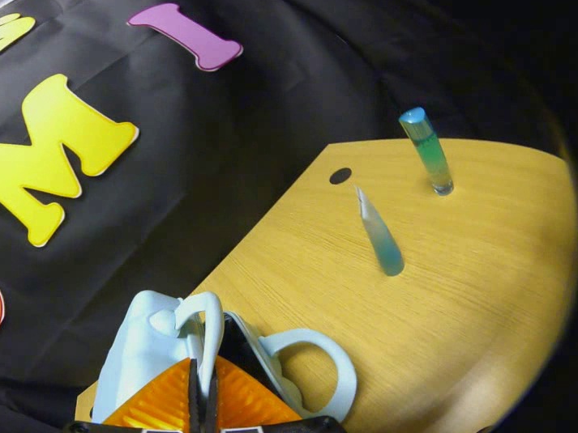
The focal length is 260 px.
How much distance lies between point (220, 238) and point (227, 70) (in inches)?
17.19

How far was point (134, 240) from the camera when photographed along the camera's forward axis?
0.43m

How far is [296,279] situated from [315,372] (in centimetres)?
17.9

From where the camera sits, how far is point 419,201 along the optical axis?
1.244 ft

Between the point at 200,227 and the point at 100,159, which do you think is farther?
the point at 200,227

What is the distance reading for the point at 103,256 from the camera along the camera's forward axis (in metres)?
0.40

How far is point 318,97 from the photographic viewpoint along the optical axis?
59.9 cm

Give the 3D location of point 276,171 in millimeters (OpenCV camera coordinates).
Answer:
(-24, -115, 582)

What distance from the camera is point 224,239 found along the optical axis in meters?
0.54

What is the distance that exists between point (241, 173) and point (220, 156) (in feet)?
0.20

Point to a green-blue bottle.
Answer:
[426, 152]

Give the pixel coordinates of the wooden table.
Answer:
(465, 318)

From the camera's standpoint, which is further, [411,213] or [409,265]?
[411,213]

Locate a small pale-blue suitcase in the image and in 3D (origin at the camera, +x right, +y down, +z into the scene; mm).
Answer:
[142, 350], at (-82, 91, 114)

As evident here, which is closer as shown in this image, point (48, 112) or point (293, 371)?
point (293, 371)

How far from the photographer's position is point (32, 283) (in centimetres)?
31.6

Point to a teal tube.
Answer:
(381, 237)

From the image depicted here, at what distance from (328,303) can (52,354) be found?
0.65 metres

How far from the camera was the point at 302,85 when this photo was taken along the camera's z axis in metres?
0.57

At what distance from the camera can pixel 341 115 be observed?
63.8cm

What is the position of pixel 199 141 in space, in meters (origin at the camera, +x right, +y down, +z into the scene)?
(-0.168, -0.177, 0.477)
